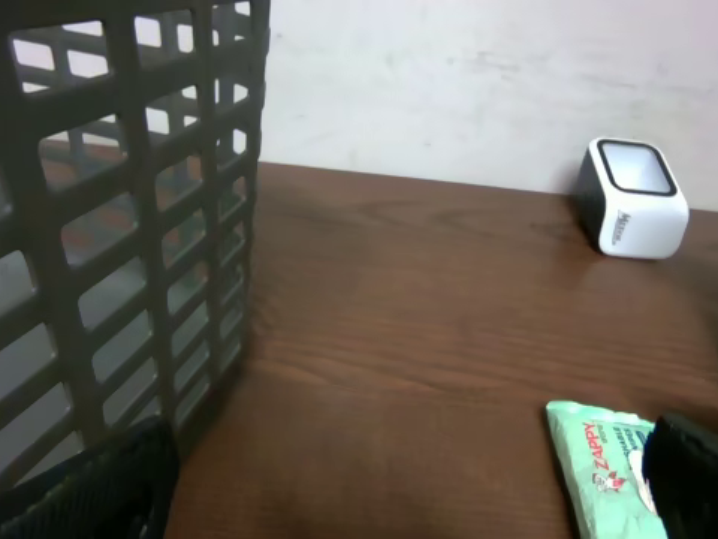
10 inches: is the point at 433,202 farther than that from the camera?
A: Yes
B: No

A: Yes

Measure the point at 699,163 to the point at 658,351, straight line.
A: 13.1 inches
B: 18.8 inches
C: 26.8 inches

A: 13.1 inches

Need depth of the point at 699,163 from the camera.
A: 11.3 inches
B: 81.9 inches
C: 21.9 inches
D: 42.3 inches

C: 21.9 inches

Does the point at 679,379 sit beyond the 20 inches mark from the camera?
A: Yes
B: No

B: No

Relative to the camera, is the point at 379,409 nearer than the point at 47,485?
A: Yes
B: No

B: No

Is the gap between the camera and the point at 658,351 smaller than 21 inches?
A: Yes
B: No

A: Yes

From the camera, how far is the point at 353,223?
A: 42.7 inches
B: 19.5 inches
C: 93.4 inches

B: 19.5 inches

